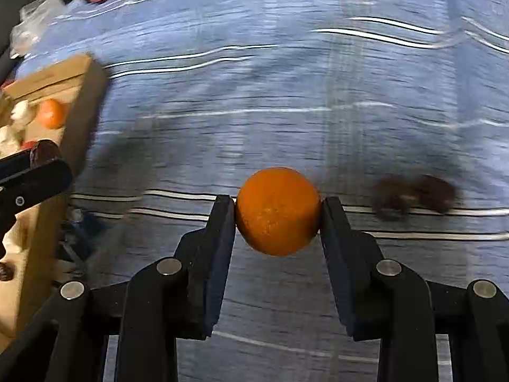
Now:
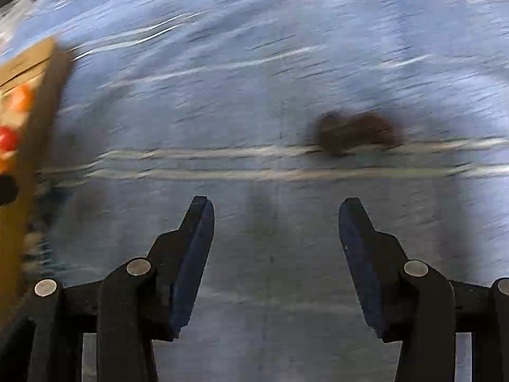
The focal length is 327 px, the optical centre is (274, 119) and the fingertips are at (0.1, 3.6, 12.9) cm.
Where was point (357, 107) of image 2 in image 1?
[417, 172]
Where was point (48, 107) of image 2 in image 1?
[83, 127]
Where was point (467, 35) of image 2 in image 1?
out of view
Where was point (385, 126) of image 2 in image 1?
[442, 192]
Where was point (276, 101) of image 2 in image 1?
[333, 155]
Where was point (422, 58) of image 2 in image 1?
[478, 121]
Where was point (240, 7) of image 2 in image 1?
[295, 47]
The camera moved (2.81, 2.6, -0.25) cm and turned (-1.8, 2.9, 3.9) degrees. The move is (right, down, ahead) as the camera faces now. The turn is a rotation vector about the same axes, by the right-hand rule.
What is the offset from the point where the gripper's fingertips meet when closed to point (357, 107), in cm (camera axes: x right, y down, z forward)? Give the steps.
Match in image 1: (417, 172)
Lens distortion: significant, but it mostly cancels in the depth
With the camera's turn undone = (417, 172) rotated by (1.8, -2.9, -3.9) degrees = (400, 152)
Shift in y = 152 − 107 = 45 px
Pixels from centre = 152 − 119 = 33 px
Depth = (focal length × move down − pixels from centre × move ahead) ÷ shift = (327 × 2.6 − 33 × (-0.25)) ÷ 45 = (850.2 − (-8.25)) ÷ 45 = 858.45 ÷ 45 = 19.1 cm
Right of the camera ≈ 5.0 cm
Down from the camera ≈ -0.7 cm
Offset = (right, down, depth) − fingertips = (5.0, -0.7, 19.1) − (0.1, 3.6, 12.9) = (4.9, -4.3, 6.2) cm
Between the fingers? no
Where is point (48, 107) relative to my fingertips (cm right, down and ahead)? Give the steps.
Match in image 1: (83, 127)
Lens distortion: too large to triangulate
Depth by eye ≈ 26.6 cm
Right of the camera ≈ -22.3 cm
Down from the camera ≈ -1.2 cm
Offset = (right, down, depth) − fingertips = (-22.3, -1.2, 26.6) − (0.1, 3.6, 12.9) = (-22.4, -4.8, 13.7) cm
Between the fingers? no
